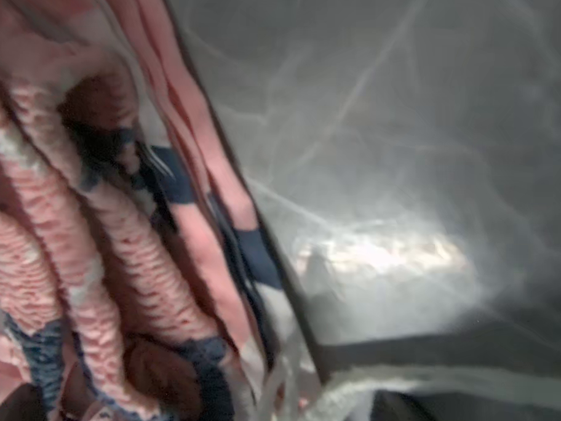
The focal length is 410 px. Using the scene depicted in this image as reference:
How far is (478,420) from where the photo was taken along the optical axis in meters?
0.101

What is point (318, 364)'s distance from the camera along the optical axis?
0.114 m

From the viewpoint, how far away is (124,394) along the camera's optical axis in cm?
9.8

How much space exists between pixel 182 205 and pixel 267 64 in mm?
35

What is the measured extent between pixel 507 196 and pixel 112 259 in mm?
77

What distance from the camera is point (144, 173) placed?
0.088m

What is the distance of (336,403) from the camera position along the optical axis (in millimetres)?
104

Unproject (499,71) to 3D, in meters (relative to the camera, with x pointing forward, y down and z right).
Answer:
(0.062, -0.019, 0.030)

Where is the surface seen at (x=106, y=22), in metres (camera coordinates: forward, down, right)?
(0.073, -0.034, -0.033)

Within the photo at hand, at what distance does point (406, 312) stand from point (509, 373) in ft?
0.065

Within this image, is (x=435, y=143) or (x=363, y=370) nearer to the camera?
(x=435, y=143)

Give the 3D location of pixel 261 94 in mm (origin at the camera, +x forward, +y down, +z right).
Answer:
(78, -21, -4)

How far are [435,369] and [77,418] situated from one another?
0.312 ft

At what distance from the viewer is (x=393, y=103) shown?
70 millimetres

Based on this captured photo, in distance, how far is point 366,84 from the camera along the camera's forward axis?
7.0cm

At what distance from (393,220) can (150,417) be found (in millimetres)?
72

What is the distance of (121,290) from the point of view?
97 mm

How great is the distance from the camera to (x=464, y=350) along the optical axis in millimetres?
92

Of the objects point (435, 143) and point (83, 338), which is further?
point (83, 338)

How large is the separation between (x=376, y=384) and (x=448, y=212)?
0.045 metres
